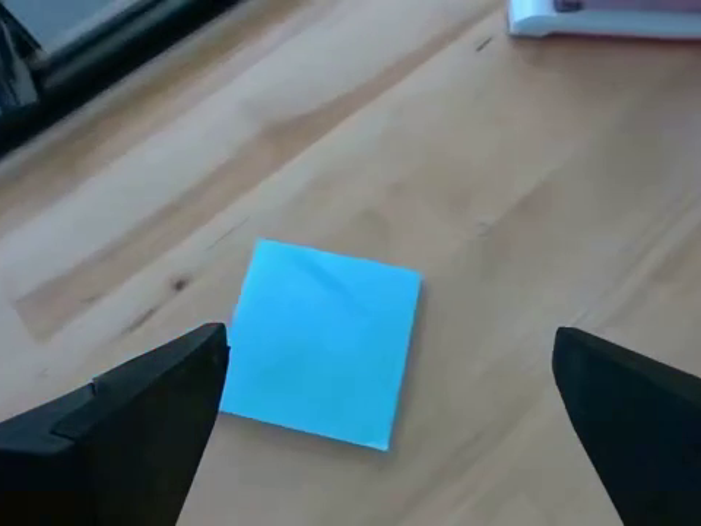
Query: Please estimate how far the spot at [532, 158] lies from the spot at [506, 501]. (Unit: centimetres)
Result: 16 cm
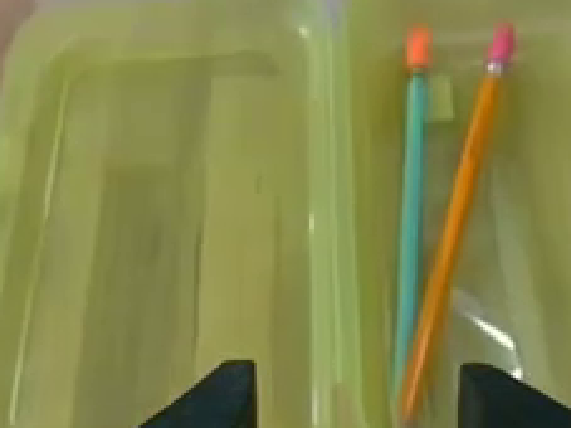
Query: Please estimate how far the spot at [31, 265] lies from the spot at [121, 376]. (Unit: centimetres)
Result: 6 cm
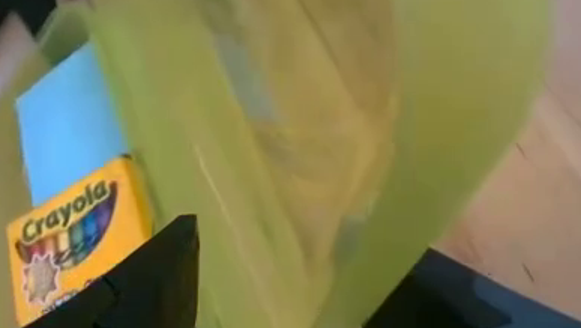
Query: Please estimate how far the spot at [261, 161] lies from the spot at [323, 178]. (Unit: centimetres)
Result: 3 cm
